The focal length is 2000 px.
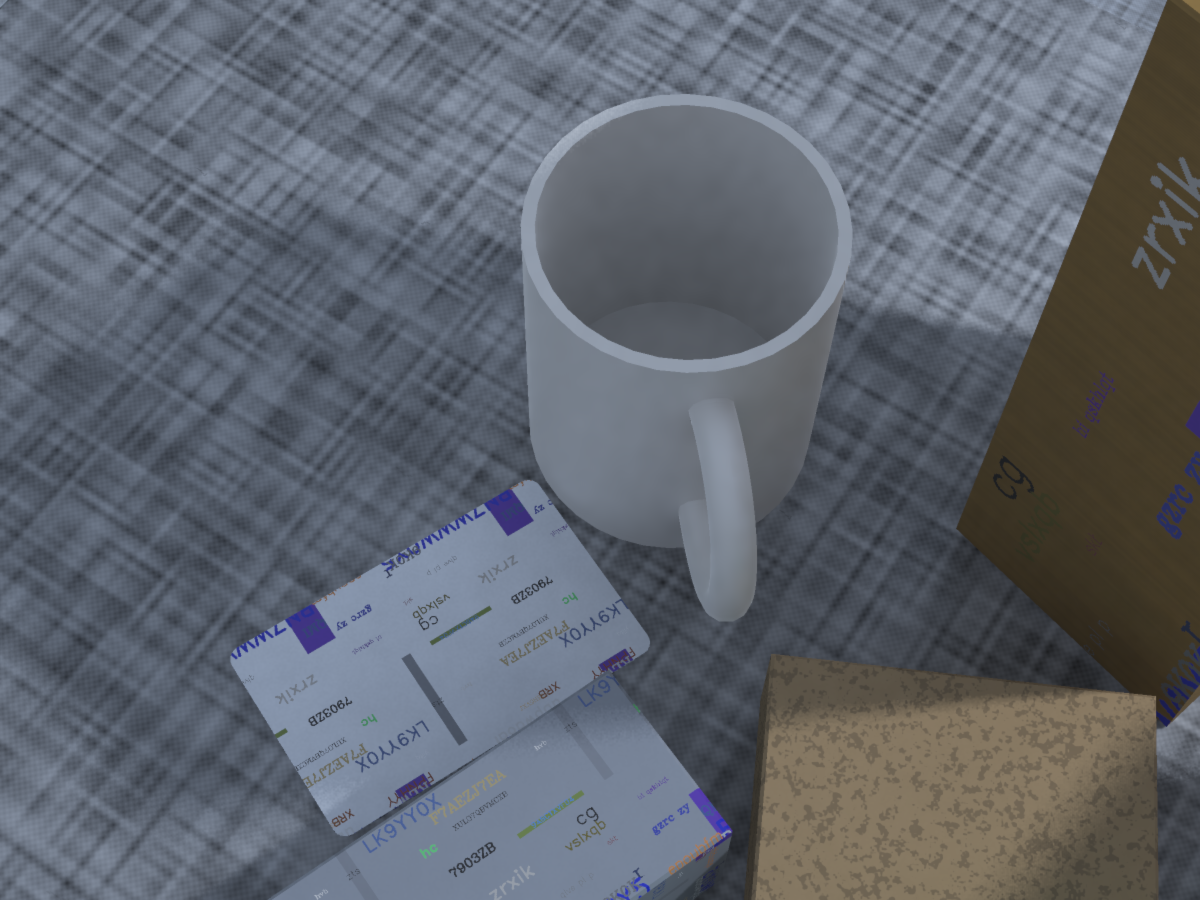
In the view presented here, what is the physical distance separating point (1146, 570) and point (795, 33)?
7.99 inches

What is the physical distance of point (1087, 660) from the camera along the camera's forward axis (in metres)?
0.475

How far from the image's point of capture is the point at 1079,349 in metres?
0.396

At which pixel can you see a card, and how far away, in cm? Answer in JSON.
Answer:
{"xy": [437, 655], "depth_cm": 47.3}

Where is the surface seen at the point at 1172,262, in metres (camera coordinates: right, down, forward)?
(0.102, -0.033, 0.355)

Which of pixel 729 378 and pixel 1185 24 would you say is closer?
pixel 1185 24

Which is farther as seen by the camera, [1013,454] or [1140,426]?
[1013,454]

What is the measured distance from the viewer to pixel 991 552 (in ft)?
1.581

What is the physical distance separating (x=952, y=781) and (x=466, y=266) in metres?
0.188

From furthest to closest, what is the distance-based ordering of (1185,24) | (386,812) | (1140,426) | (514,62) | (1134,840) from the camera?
1. (514,62)
2. (386,812)
3. (1134,840)
4. (1140,426)
5. (1185,24)

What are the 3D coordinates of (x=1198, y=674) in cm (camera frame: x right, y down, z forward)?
(13.1, 4.9, 43.9)

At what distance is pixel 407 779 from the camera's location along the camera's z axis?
459 millimetres

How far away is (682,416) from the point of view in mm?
426

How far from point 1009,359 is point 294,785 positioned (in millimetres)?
208

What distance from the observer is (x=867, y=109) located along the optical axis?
548mm

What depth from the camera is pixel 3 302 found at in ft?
1.695

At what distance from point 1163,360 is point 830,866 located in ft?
0.416

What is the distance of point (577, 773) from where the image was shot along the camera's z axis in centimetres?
42.0
